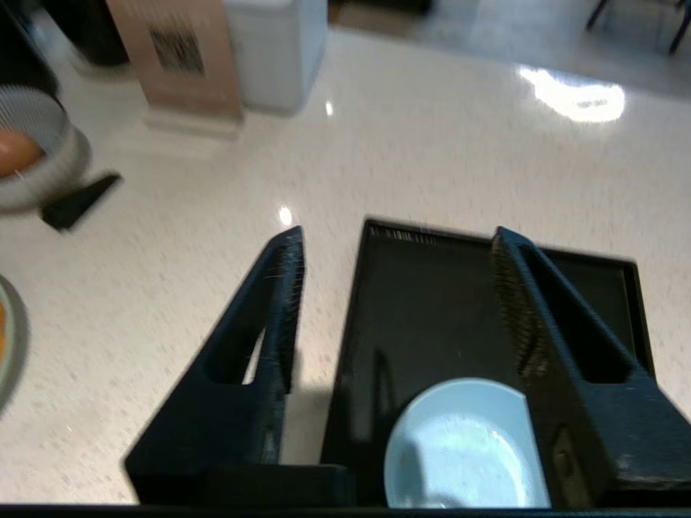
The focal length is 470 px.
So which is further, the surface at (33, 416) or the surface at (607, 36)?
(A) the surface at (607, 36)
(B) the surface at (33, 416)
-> (A) the surface at (607, 36)
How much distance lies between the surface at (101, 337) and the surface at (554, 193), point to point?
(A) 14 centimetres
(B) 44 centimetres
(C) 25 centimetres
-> (B) 44 centimetres
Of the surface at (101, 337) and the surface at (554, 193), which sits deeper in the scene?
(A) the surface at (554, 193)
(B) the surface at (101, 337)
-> (A) the surface at (554, 193)
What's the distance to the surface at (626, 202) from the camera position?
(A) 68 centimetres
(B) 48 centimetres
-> (B) 48 centimetres
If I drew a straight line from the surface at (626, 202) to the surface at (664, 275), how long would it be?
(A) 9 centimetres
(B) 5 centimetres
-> (A) 9 centimetres
